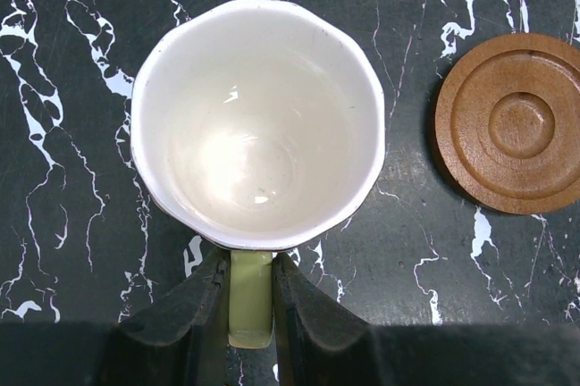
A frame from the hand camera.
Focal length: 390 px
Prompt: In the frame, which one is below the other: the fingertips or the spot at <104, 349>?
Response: the spot at <104, 349>

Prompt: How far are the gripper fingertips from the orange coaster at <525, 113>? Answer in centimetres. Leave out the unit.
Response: 20.3

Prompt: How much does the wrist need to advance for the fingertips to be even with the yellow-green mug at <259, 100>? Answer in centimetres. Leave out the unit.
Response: 4.2

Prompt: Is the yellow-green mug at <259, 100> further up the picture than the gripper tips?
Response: yes

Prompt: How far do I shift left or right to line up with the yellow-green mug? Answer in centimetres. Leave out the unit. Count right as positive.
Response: +0.3

